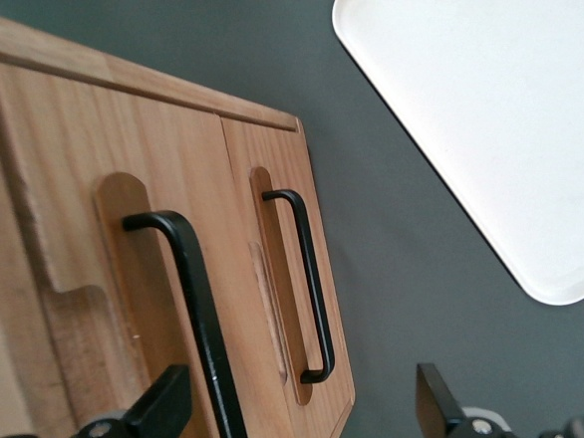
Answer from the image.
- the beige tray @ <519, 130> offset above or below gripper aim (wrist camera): Up by 5.0 in.
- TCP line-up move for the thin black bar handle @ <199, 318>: Left by 1.8 in; up by 0.6 in.
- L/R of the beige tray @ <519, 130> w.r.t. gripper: Right.
